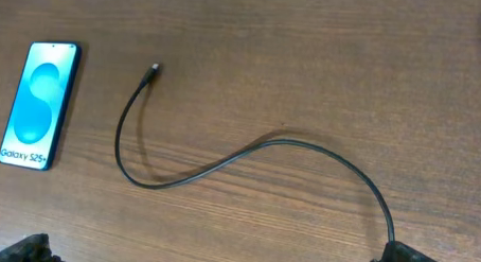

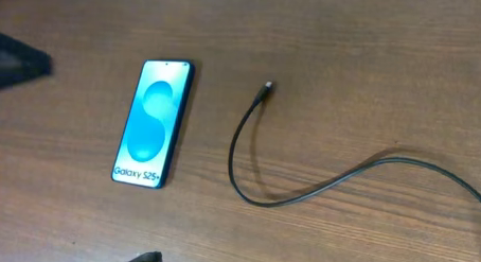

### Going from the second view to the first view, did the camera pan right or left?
right

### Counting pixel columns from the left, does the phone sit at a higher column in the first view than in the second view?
no

